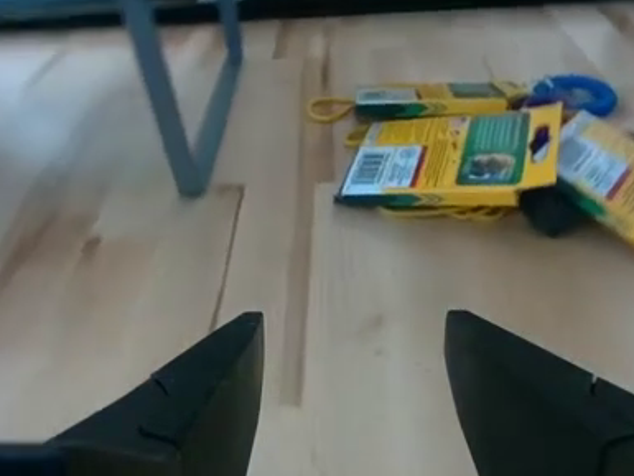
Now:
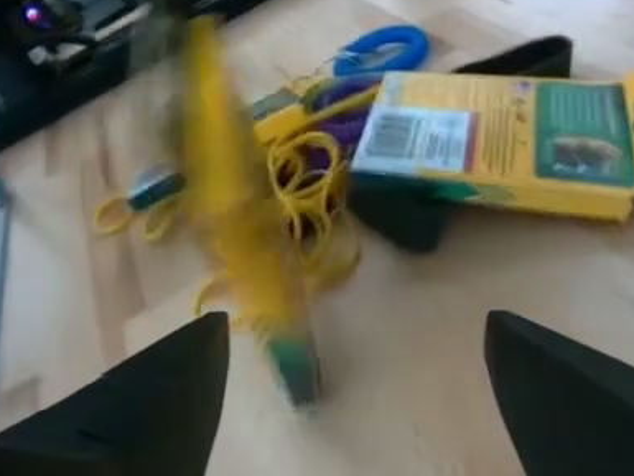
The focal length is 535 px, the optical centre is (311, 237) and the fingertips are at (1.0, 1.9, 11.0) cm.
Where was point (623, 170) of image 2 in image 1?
out of view
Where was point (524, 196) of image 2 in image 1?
out of view
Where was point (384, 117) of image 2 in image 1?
[567, 138]
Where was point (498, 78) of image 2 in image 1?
out of view
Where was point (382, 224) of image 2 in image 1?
[528, 207]
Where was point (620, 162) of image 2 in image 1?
out of view
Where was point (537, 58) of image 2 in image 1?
out of view
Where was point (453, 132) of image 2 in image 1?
[610, 171]
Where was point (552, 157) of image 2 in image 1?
out of view
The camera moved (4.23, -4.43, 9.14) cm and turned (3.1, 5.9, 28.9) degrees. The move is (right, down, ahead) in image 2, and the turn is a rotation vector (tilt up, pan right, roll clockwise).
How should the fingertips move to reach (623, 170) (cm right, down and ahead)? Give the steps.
Same point in image 1: out of view, so can't triangulate
Estimated depth: about 17.9 cm
Right of the camera: about 10.6 cm
Down from the camera: about -2.3 cm
Offset = (right, down, depth) - fingertips = (10.6, -2.3, 17.9) - (1.0, 1.9, 11.0) = (9.6, -4.2, 6.9) cm
Is that point where the fingertips would close? no
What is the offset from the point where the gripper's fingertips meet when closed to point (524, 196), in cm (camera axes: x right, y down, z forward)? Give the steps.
Same point in image 1: out of view, so can't triangulate
Estimated depth: about 18.4 cm
Right of the camera = (x - centre x) * depth / focal length = (524 - 311) * 18.4 / 535 = 7.3 cm
Down from the camera = (y - centre y) * depth / focal length = (196 - 237) * 18.4 / 535 = -1.4 cm
Offset = (right, down, depth) - fingertips = (7.3, -1.4, 18.4) - (1.0, 1.9, 11.0) = (6.3, -3.3, 7.4) cm
Is that point where the fingertips would close? no
